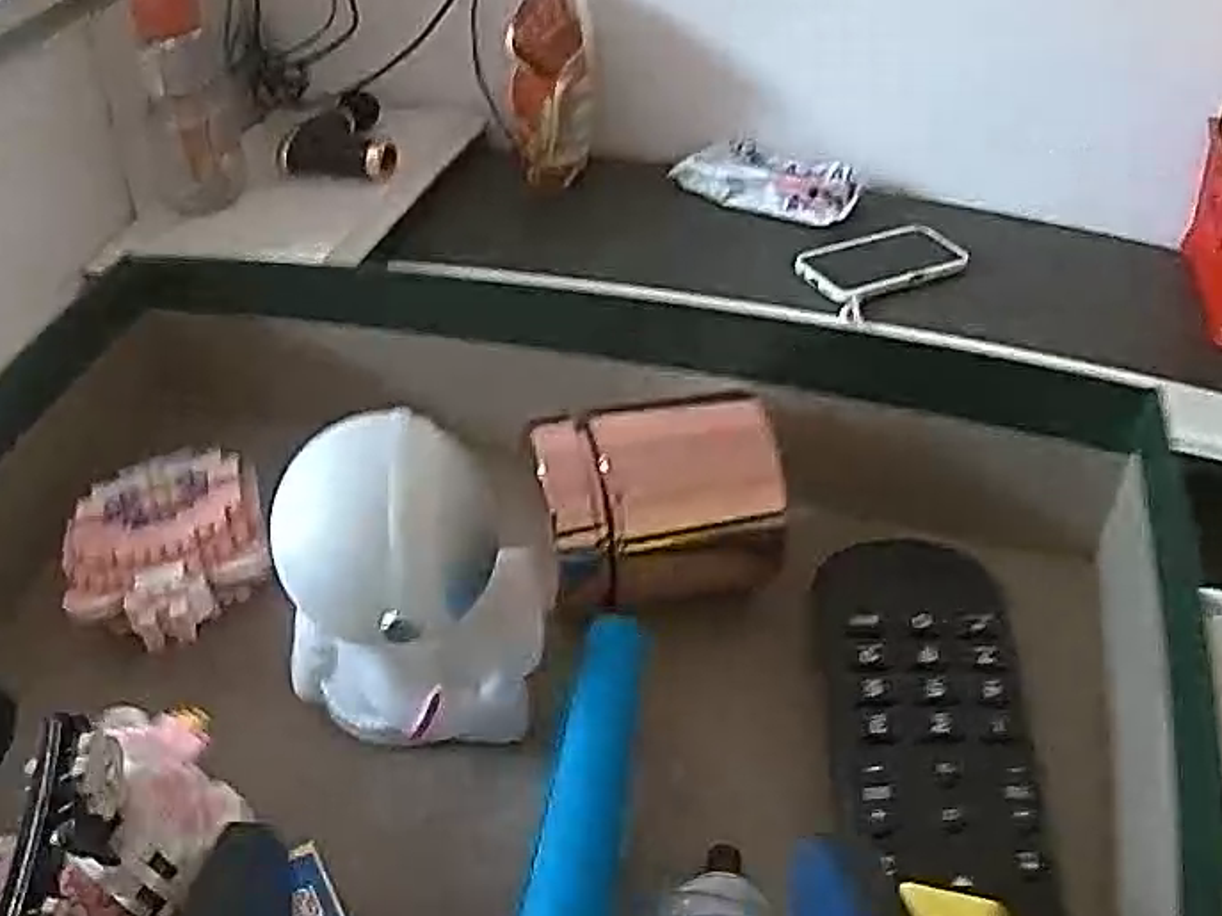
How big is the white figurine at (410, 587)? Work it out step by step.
Physical span ≈ 6.4 cm
Edges: (407, 411), (414, 743)
Span in the image = sqrt((414 - 407)^2 + (743 - 411)^2) = 332 px
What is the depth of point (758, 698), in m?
0.23
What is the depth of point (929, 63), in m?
0.96
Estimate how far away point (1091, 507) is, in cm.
24.1
